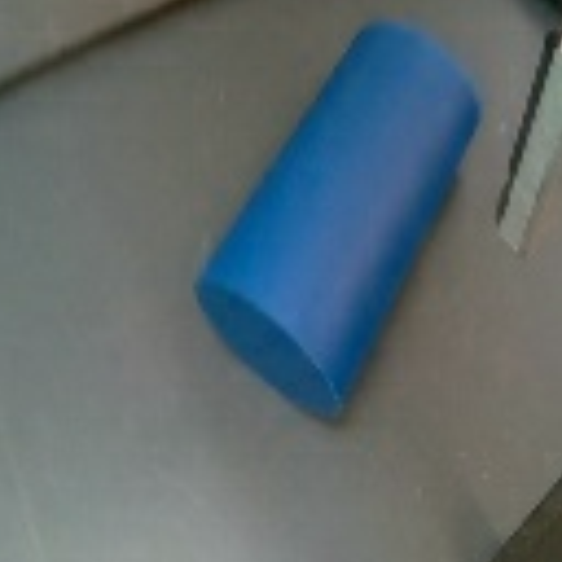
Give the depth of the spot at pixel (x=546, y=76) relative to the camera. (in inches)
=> 4.2 inches
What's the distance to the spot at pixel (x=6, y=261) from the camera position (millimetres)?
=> 246 millimetres
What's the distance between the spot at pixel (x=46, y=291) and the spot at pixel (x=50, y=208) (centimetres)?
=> 2.7 centimetres
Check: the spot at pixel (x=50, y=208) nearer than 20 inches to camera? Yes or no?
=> yes
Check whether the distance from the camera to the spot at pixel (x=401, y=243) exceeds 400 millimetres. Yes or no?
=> no
